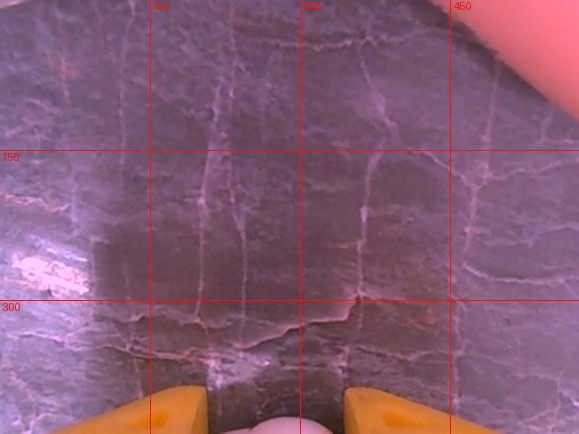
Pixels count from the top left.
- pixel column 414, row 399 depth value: 9.4 centimeters
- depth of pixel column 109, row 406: 9.4 centimeters
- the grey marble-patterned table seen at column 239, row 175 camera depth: 8.0 centimeters
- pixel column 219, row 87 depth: 7.5 centimeters
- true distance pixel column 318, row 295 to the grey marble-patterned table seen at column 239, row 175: 2.1 centimeters
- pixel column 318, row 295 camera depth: 8.7 centimeters
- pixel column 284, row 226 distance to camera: 8.3 centimeters
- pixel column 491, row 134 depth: 7.8 centimeters
